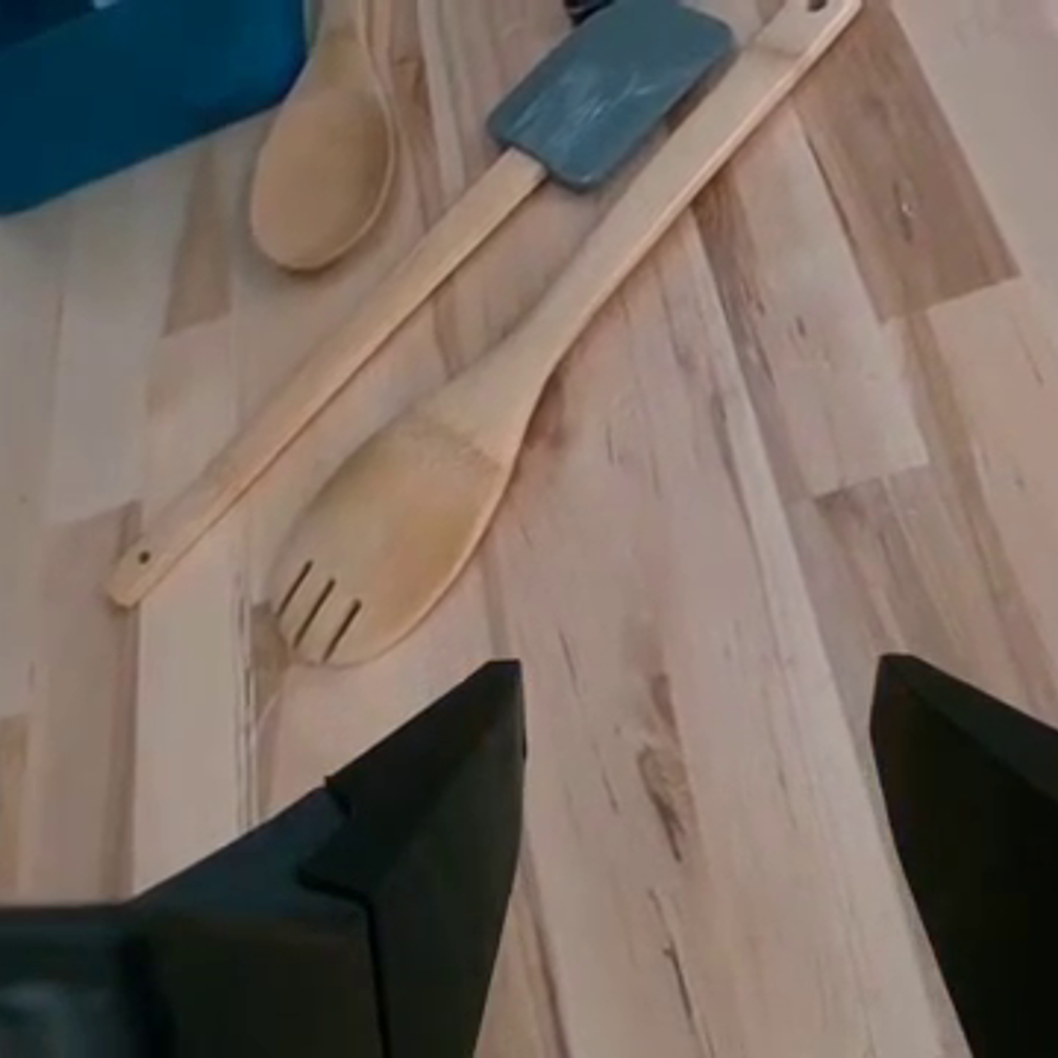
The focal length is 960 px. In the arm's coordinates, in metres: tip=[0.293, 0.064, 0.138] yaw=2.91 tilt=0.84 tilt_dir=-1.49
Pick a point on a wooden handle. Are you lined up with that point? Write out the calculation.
Wooden handle: pixel (483, 207)
Going straight down, the gripper lands at: (864, 837)
Error right in the picture ≈ -0.113 m
Error up in the picture ≈ 0.224 m
Picture right, in the arm's axes = (cos(yaw), sin(yaw)) = (cos(2.91), sin(2.91)) = (-0.973, 0.230)
Picture up, in the arm's axes = (-sin(yaw), cos(yaw)) = (-0.230, -0.973)
Move = error right × picture right + error up × picture up = -0.113 × (-0.973, 0.230) + 0.224 × (-0.230, -0.973) = (0.058, -0.244) m
Target = tip + move = (0.293, 0.064) + (0.058, -0.244) = (0.351, -0.180) m
Length of the move = √(0.058² + (-0.244)²) = 0.251 m
Lined up (within 0.02 m)? 0.251 ≥ 0.02, so no
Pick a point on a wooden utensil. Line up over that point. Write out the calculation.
Wooden utensil: pixel (386, 533)
Going straight down, the gripper lands at: (864, 837)
Error right in the picture ≈ -0.137 m
Error up in the picture ≈ 0.095 m
Picture right, in the arm's axes = (cos(yaw), sin(yaw)) = (cos(2.91), sin(2.91)) = (-0.973, 0.230)
Picture up, in the arm's axes = (-sin(yaw), cos(yaw)) = (-0.230, -0.973)
Move = error right × picture right + error up × picture up = -0.137 × (-0.973, 0.230) + 0.095 × (-0.230, -0.973) = (0.111, -0.124) m
Target = tip + move = (0.293, 0.064) + (0.111, -0.124) = (0.404, -0.060) m
Length of the move = √(0.111² + (-0.124)²) = 0.166 m
Lined up already (within 0.02 m)? 0.166 ≥ 0.02, so no
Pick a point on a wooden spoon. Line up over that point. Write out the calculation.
Wooden spoon: pixel (327, 157)
Going straight down, the gripper lands at: (864, 837)
Error right in the picture ≈ -0.185 m
Error up in the picture ≈ 0.269 m
Picture right, in the arm's axes = (cos(yaw), sin(yaw)) = (cos(2.91), sin(2.91)) = (-0.973, 0.230)
Picture up, in the arm's axes = (-sin(yaw), cos(yaw)) = (-0.230, -0.973)
Move = error right × picture right + error up × picture up = -0.185 × (-0.973, 0.230) + 0.269 × (-0.230, -0.973) = (0.118, -0.304) m
Target = tip + move = (0.293, 0.064) + (0.118, -0.304) = (0.411, -0.240) m
Length of the move = √(0.118² + (-0.304)²) = 0.326 m
Lined up already (within 0.02 m)? 0.326 ≥ 0.02, so no
